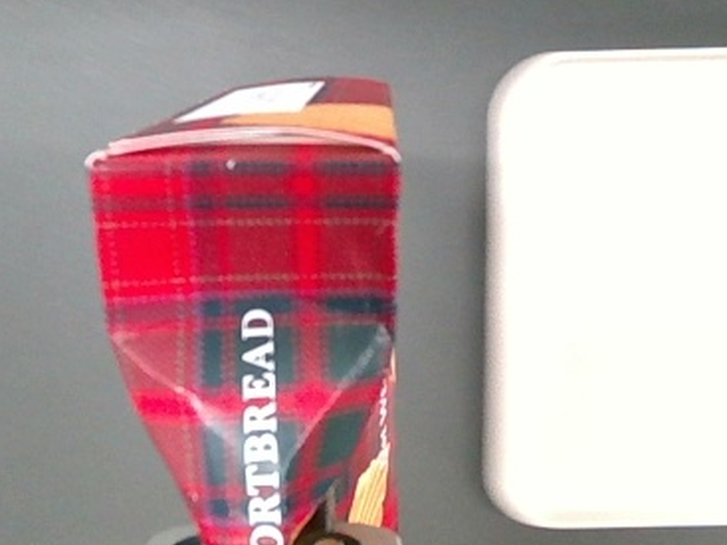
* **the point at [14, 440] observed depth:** 0.445 m
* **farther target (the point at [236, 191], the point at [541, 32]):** the point at [541, 32]
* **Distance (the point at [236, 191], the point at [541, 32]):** 0.336 m
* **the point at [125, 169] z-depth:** 0.104 m
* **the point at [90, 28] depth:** 0.396 m
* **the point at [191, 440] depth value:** 0.107 m
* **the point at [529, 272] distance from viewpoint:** 0.424 m
